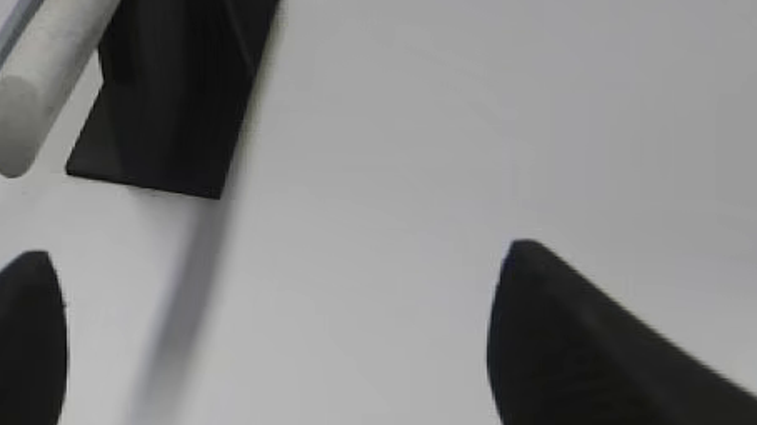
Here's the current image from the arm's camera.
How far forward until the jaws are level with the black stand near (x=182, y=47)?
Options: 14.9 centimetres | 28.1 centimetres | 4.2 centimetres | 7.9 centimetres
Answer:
28.1 centimetres
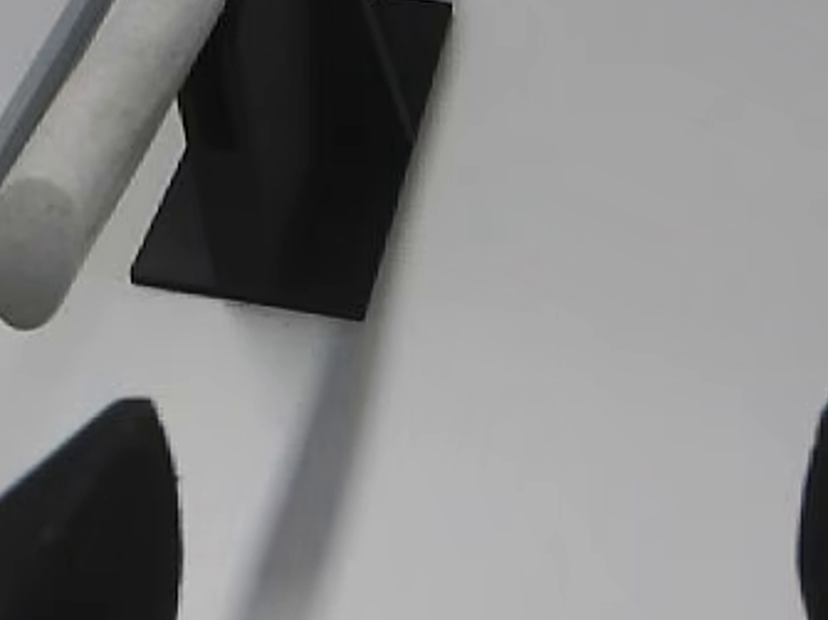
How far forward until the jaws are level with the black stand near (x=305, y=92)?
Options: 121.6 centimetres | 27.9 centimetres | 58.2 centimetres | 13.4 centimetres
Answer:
27.9 centimetres
